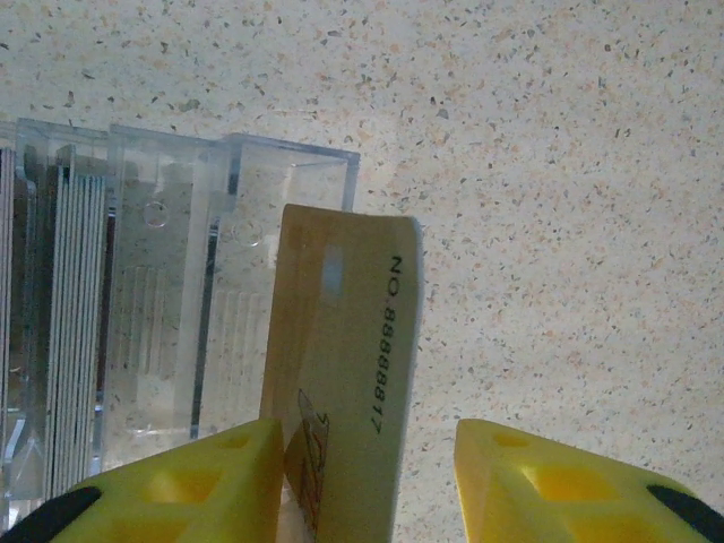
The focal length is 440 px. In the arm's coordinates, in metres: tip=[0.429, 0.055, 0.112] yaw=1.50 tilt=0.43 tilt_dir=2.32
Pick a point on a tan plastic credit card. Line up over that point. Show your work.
Tan plastic credit card: at (347, 299)
Going straight down, the gripper lands at: (297, 326)
Error right in the image ≈ -0.005 m (as if seen from straight overhead; perspective puts the point's pixel right of the landing spot)
Error up in the image ≈ 0.032 m
Image right, in the arm's axes = (cos(yaw), sin(yaw)) = (cos(1.50), sin(1.50)) = (0.071, 0.997)
Image up, in the arm's axes = (-sin(yaw), cos(yaw)) = (-0.997, 0.071)
Move = error right × image right + error up × image up = -0.005 × (0.071, 0.997) + 0.032 × (-0.997, 0.071) = (-0.032, -0.003) m
Goal = tip + move = (0.429, 0.055) + (-0.032, -0.003) = (0.397, 0.052) m
Length of the move = √((-0.032)² + (-0.003)²) = 0.032 m
Already lined up (within 0.02 m)? 0.032 ≥ 0.02, so no
